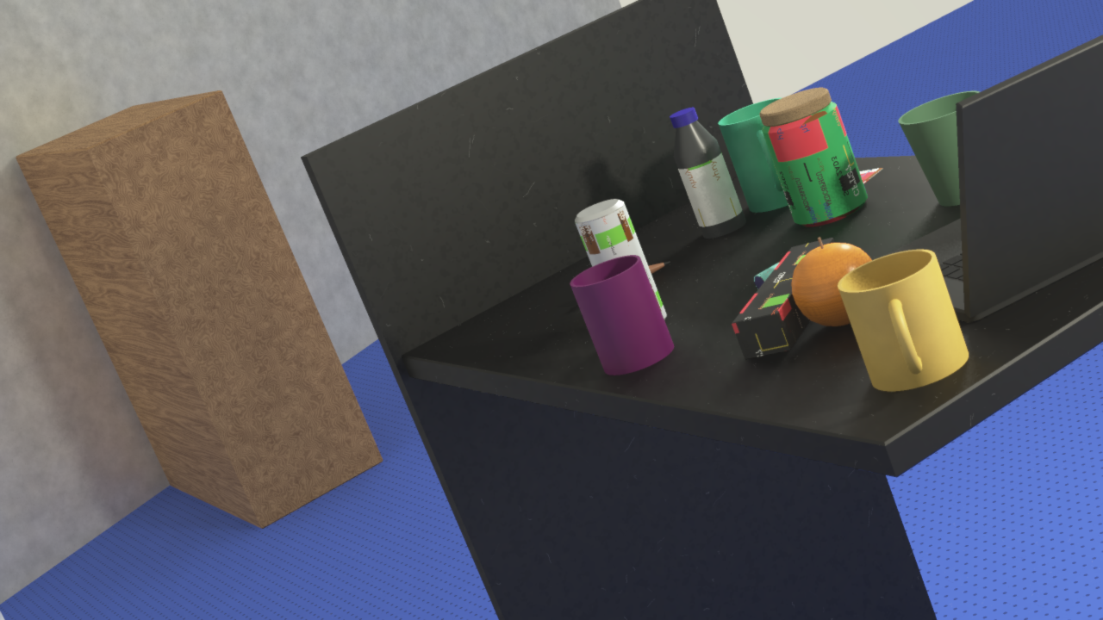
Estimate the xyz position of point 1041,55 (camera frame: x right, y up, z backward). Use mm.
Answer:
(1715, 892, -6205)

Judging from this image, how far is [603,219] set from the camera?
176.0 centimetres

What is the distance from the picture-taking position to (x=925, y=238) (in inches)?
66.92

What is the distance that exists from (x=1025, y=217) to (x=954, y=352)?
0.438ft

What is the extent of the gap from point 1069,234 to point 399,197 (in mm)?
855

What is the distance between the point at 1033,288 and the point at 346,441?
3.280 m

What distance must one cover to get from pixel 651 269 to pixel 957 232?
0.412 m

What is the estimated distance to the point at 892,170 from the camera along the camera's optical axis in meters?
2.034

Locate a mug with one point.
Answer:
[903, 320]

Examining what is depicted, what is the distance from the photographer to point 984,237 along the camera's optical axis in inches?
55.96

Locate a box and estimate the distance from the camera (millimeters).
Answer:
[774, 310], 1582 millimeters

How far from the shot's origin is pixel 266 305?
14.707 feet

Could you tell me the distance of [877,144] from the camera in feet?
19.318

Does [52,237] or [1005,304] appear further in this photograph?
[52,237]

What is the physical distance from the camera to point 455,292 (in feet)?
6.917

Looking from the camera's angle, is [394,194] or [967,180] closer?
[967,180]

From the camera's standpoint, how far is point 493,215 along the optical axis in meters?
2.127

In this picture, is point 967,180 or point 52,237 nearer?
point 967,180

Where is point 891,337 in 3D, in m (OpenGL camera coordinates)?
(0.265, -0.022, -1.380)
